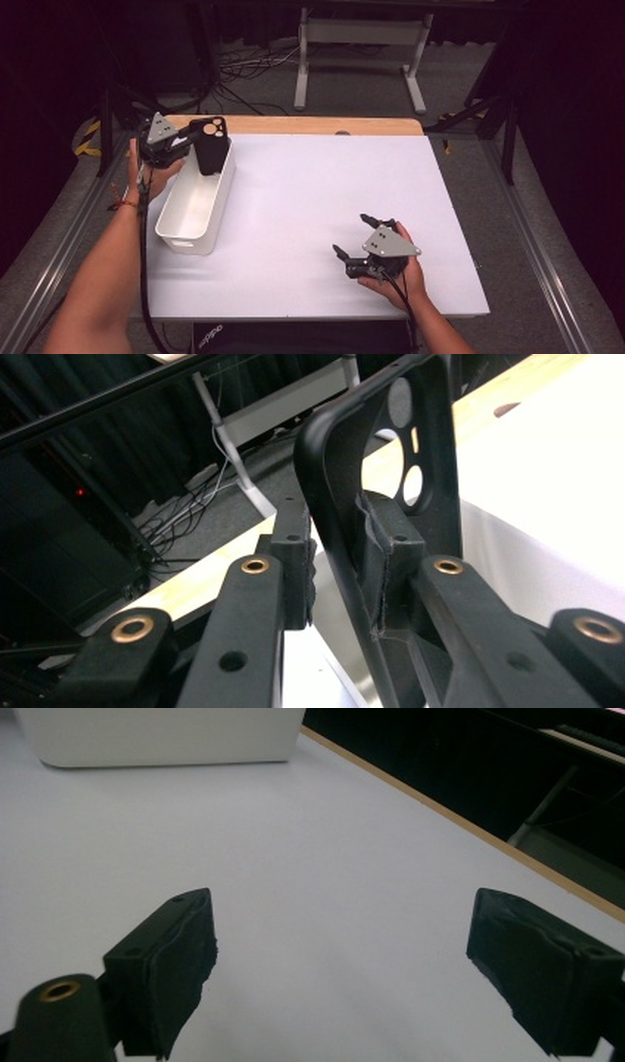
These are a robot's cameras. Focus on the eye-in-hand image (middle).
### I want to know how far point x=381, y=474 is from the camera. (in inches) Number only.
15

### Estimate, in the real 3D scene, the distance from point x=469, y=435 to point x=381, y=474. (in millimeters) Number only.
121

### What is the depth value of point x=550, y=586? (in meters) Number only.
0.14

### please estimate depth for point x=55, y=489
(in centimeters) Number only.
102

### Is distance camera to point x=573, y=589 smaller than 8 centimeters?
Nope.

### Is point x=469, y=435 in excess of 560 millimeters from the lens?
Nope.

